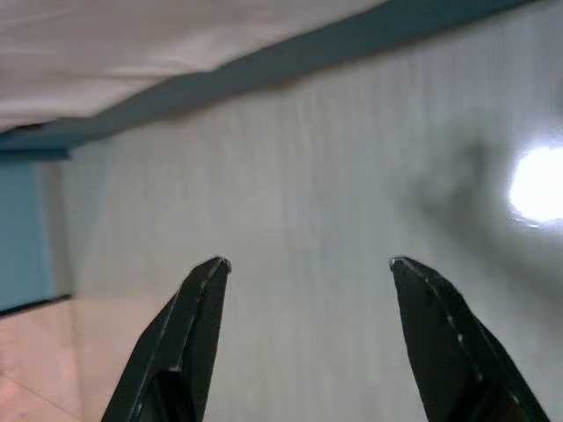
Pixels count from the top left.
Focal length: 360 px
Give the depth of the floor located at (352, 176) relative to the camera. (in millimeters) Roughly is fine. Return JSON.
Answer: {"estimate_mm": 534}
Looking at this photo, is the surface at (521, 135) or the surface at (321, 315) farther from where the picture was taken? Return JSON.
Answer: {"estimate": "surface at (321, 315)"}
am i right that the surface at (432, 68) is further from camera than the surface at (321, 77)
Return JSON.
Answer: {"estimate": false}
How far from the camera would you say the surface at (233, 123) is, in millimeters? Roughly is fine. Return JSON.
Answer: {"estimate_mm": 654}
How far does the surface at (346, 109) lie from the point of view of this shot, in millimeters? Roughly is fine. Return JSON.
Answer: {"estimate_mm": 528}
Need depth of the surface at (137, 164) from the camera. (in millimeters) Roughly is fine. Return JSON.
Answer: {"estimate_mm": 848}
